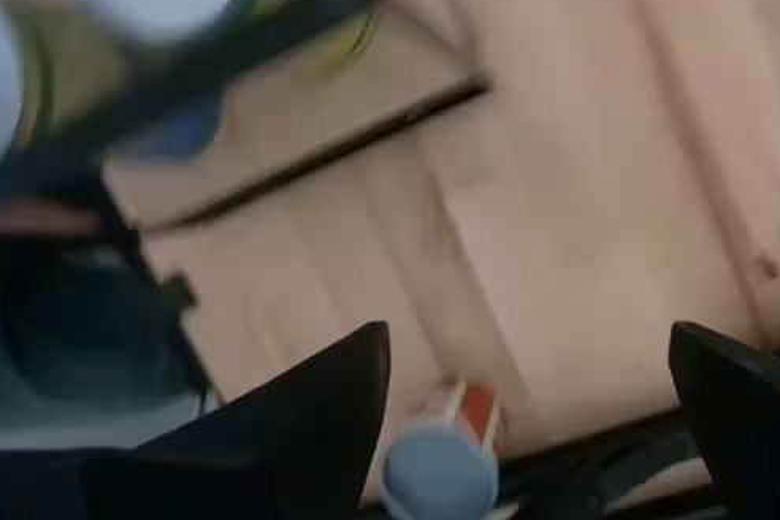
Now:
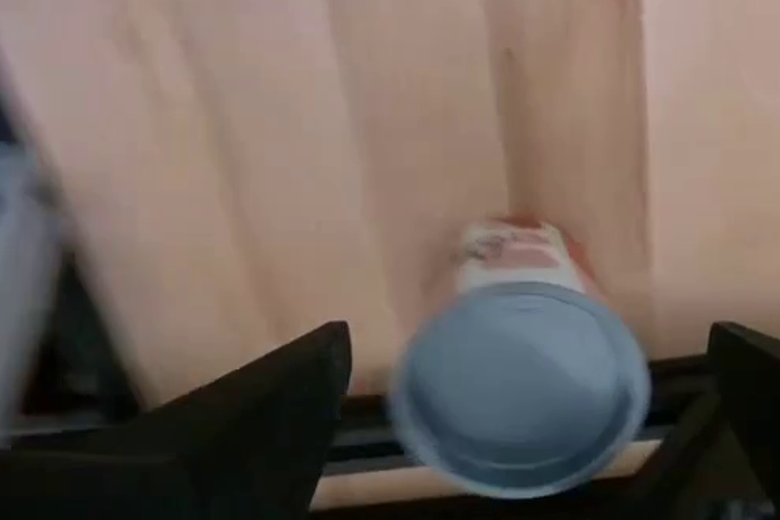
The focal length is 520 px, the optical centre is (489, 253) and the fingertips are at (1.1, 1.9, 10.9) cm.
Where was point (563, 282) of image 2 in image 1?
[445, 429]
